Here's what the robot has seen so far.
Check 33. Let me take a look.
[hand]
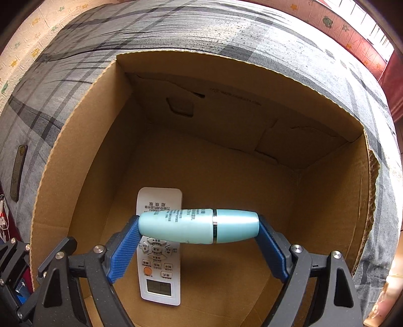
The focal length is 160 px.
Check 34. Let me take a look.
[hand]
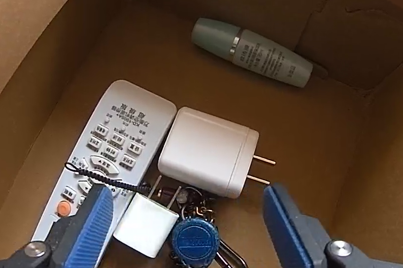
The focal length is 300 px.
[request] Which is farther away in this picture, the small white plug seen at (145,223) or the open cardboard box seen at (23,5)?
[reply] The small white plug.
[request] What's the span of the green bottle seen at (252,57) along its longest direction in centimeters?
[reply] 8.6 centimetres.
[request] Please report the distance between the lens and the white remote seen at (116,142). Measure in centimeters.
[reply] 17.5 centimetres.
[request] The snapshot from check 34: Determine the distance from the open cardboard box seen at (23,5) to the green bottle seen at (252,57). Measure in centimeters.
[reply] 14.4 centimetres.
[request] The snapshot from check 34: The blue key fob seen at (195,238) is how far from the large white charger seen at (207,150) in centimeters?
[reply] 5.0 centimetres.
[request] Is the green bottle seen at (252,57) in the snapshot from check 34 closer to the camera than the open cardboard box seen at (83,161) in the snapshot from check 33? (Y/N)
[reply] N.
